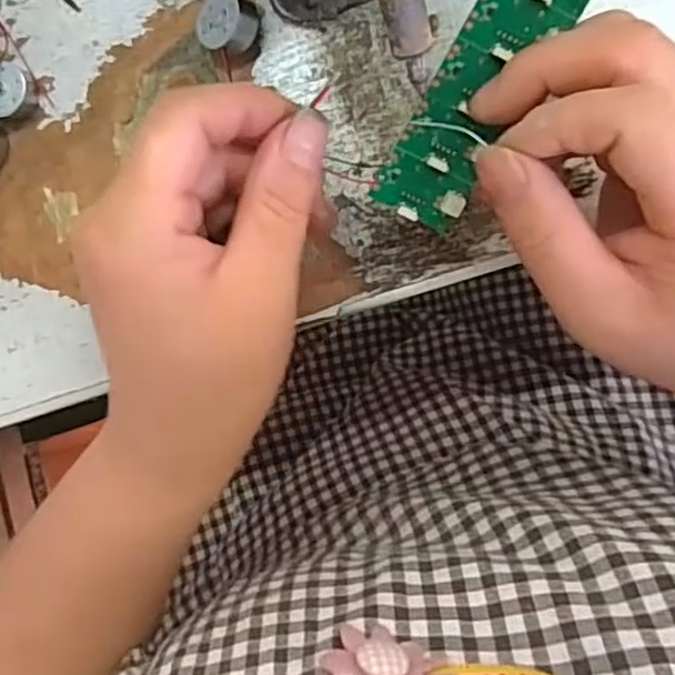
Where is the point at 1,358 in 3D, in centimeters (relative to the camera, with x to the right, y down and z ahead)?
(-14.5, 0.9, 29.4)

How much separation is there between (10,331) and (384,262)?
0.533 feet

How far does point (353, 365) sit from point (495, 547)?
0.261 m

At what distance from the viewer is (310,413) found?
1.634 ft

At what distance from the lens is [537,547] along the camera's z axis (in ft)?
0.857

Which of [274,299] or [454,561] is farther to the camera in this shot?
[454,561]

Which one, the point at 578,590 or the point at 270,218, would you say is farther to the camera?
the point at 578,590

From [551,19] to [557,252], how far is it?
7.1 centimetres

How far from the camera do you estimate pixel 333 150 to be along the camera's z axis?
281mm

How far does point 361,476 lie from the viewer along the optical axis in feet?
1.324

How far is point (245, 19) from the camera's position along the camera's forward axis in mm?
263

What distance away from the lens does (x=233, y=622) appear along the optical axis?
25.0 centimetres

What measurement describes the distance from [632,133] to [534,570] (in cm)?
14.4

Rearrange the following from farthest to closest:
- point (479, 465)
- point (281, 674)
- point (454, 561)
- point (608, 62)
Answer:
point (479, 465)
point (454, 561)
point (281, 674)
point (608, 62)

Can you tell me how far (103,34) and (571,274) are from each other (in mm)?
212

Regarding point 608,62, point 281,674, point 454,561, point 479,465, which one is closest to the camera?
point 608,62

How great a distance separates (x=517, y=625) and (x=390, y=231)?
0.141m

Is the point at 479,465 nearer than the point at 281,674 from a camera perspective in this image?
No

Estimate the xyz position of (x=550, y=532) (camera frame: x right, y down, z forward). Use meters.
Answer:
(0.072, 0.065, 0.262)

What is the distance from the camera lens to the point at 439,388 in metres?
0.429

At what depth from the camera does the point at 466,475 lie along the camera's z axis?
345 millimetres

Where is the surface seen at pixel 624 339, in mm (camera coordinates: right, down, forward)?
(84, -1, 221)

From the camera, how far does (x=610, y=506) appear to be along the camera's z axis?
0.929 feet
